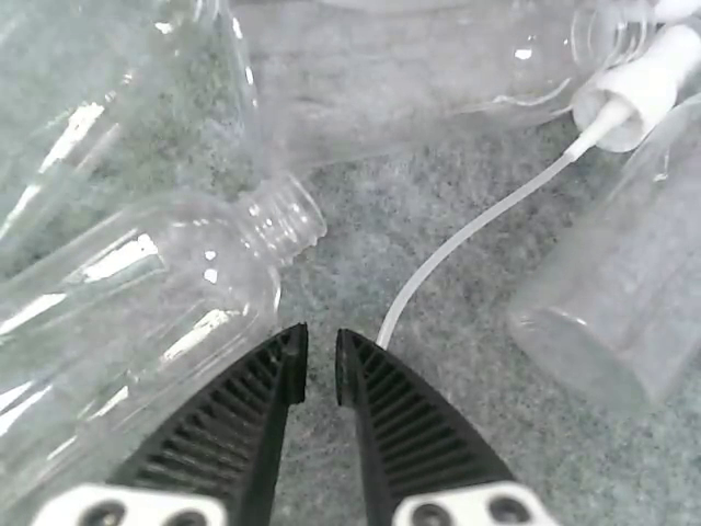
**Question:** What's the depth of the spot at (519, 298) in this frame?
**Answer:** 0.151 meters

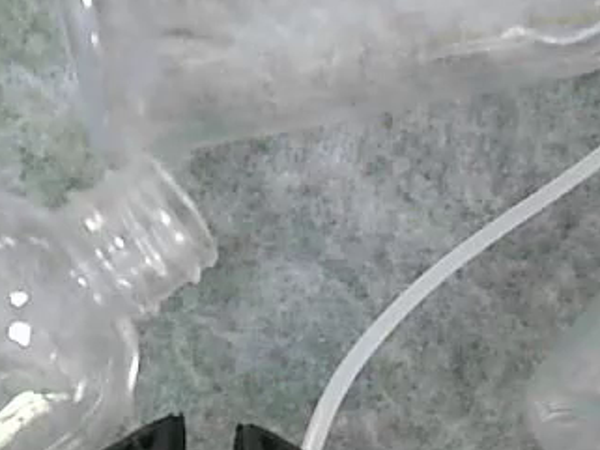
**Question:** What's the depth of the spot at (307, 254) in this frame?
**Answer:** 0.144 meters

